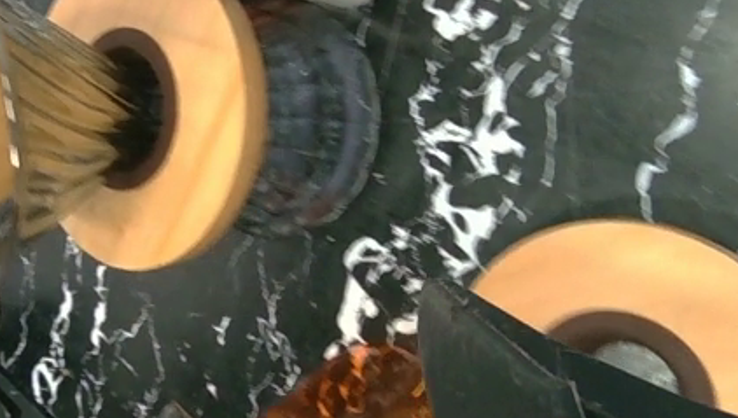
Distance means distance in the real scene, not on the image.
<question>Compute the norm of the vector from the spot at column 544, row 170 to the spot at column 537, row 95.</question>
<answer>About 2.9 cm.</answer>
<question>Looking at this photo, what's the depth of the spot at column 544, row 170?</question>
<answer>About 30.5 cm.</answer>
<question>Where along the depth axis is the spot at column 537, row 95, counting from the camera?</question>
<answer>About 30.4 cm.</answer>
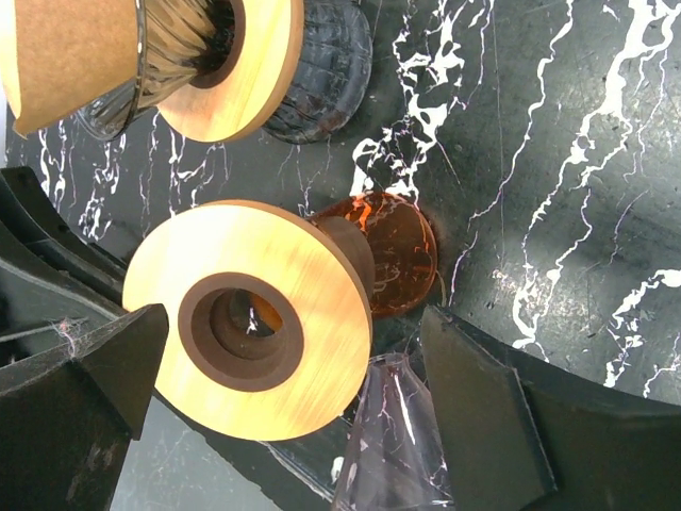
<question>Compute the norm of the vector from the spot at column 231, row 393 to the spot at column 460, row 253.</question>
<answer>About 17.1 cm.</answer>
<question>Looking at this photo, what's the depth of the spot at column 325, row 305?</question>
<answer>About 19.5 cm.</answer>
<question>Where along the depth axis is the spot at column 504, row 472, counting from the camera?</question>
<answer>About 8.7 cm.</answer>
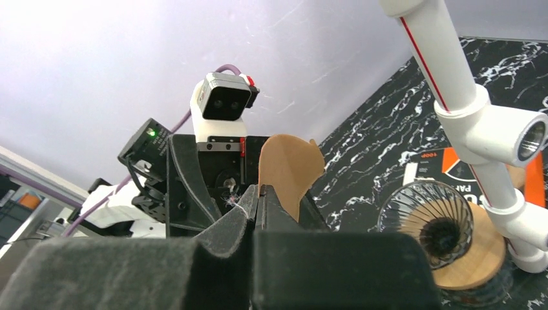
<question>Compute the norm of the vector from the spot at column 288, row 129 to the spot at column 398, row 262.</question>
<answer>About 80.6 cm.</answer>
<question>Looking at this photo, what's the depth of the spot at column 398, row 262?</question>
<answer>About 3.1 cm.</answer>
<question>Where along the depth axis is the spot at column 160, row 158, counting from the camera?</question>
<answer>About 30.3 cm.</answer>
